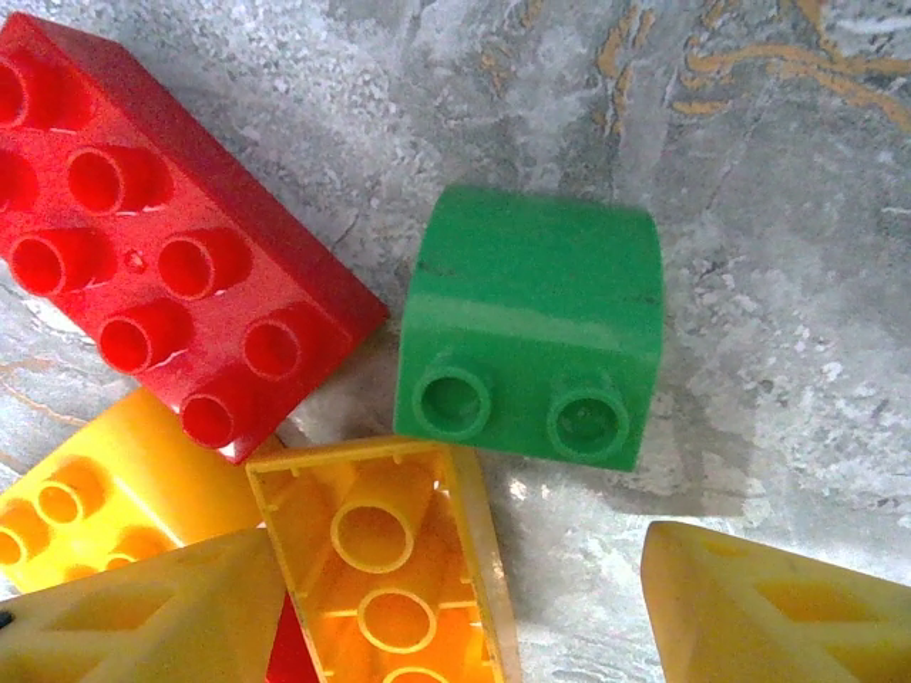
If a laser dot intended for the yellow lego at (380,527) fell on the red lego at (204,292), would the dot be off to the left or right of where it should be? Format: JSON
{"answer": "left"}

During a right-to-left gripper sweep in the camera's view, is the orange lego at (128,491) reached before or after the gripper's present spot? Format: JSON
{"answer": "after"}

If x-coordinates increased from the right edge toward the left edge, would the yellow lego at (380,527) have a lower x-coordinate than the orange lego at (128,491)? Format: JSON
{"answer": "yes"}

